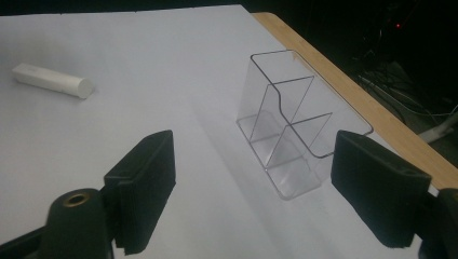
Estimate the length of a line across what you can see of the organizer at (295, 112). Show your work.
Actual span ≈ 11.5 cm
Opposite edges: (253, 152), (324, 81)
Span in pixels = √((324 - 253)² + (152 - 81)²) = 100 px
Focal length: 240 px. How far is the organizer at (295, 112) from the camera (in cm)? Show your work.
Distance = focal length × actual span / span in pixels = 240 × 11.5 / 100 = 27.6 cm
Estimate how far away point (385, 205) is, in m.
0.068
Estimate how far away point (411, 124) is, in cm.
144.5
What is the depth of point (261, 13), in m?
0.612
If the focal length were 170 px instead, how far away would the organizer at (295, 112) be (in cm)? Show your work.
Distance = focal length × actual span / span in pixels = 170 × 11.5 / 100 = 19.6 cm
